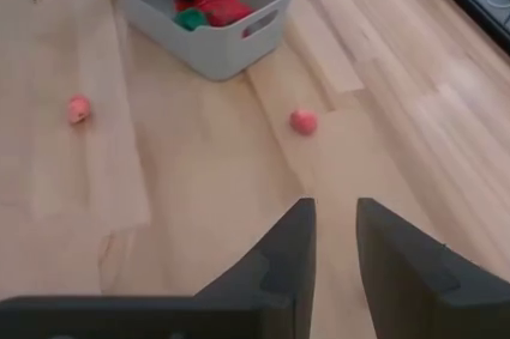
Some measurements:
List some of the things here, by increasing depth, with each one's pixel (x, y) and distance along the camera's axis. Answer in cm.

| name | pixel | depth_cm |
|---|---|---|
| red object | [79, 109] | 38.3 |
| red object | [304, 121] | 41.9 |
| green object | [190, 19] | 45.0 |

